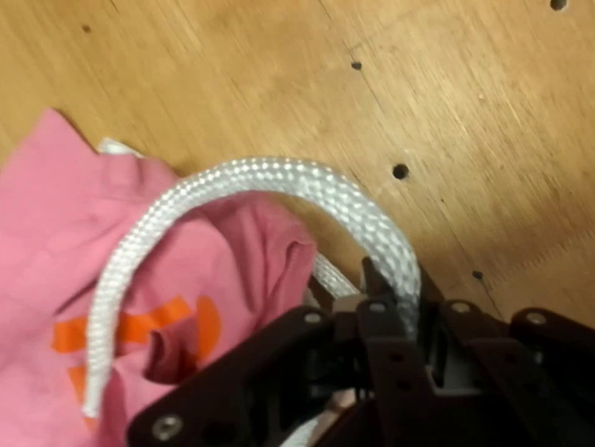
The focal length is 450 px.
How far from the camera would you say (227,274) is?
230 millimetres

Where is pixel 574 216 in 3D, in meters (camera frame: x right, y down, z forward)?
(0.160, -0.004, 0.259)

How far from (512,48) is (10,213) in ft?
1.104

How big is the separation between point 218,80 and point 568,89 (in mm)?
209

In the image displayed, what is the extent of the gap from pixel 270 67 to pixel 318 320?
0.209 metres

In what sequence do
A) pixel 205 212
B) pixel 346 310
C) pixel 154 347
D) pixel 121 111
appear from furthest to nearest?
1. pixel 121 111
2. pixel 205 212
3. pixel 154 347
4. pixel 346 310

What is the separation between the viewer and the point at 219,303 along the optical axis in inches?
9.02

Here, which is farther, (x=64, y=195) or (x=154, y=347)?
(x=64, y=195)

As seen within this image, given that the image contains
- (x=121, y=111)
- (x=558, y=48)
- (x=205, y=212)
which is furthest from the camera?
(x=121, y=111)

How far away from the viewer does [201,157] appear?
295 mm

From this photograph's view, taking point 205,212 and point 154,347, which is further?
point 205,212

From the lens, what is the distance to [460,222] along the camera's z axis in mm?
270

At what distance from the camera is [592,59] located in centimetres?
25.5

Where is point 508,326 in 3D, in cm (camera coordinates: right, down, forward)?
(5.8, 2.8, 12.3)

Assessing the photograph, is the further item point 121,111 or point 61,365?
point 121,111

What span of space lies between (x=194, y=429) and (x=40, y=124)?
291 millimetres

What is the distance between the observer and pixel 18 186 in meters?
0.312

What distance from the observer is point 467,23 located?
0.266 m

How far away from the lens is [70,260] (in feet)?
0.807

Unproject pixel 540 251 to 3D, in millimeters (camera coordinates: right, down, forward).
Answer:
(143, 16, 263)

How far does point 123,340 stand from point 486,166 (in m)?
0.229

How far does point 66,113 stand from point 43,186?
0.168 ft

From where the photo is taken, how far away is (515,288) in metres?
0.266
